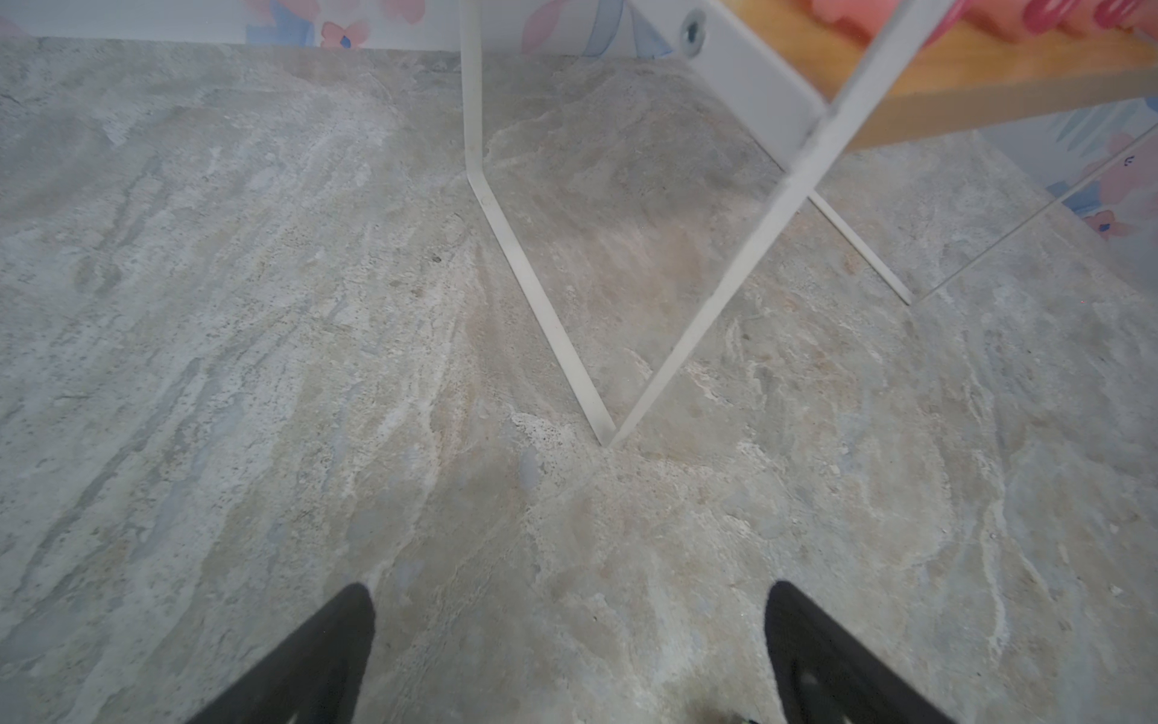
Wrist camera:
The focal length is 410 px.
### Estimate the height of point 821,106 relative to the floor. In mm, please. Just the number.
164

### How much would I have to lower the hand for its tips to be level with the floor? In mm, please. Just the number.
90

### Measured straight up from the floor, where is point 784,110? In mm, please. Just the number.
160

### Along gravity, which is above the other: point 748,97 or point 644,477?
point 748,97

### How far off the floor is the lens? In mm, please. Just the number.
195

